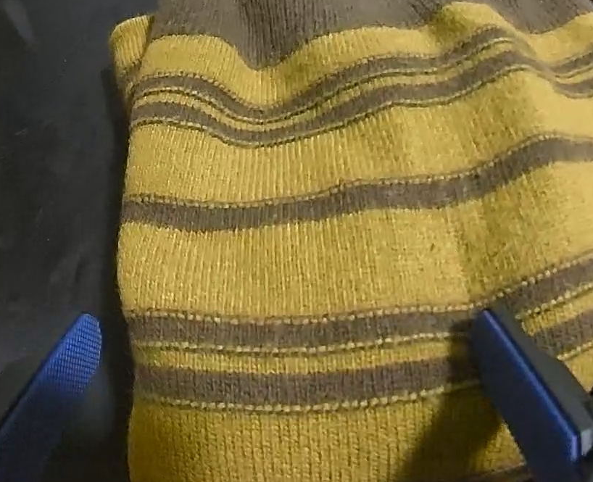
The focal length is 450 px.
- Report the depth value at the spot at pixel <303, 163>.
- 15.9 cm
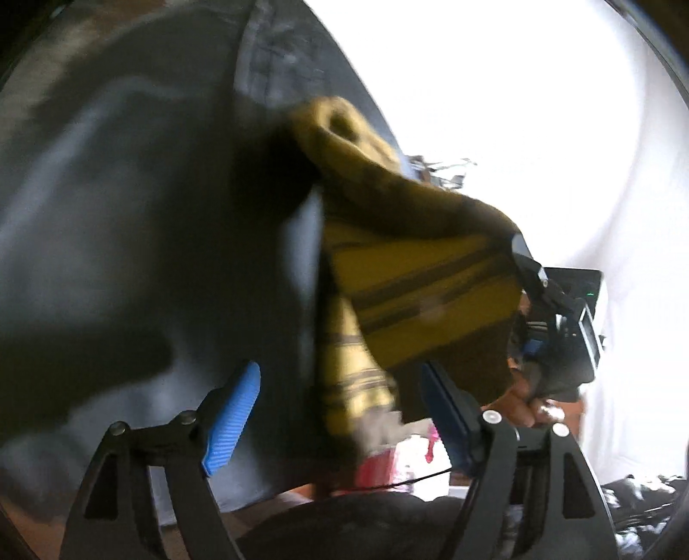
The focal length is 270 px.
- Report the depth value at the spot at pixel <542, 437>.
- 6.1 cm
